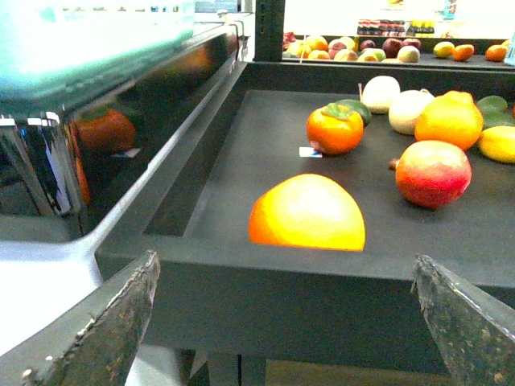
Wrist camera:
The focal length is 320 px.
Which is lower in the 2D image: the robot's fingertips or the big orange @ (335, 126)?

The robot's fingertips

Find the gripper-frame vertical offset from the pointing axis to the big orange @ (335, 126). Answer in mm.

78 millimetres down

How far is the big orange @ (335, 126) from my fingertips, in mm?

Approximately 406 millimetres

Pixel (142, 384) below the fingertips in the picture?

Yes

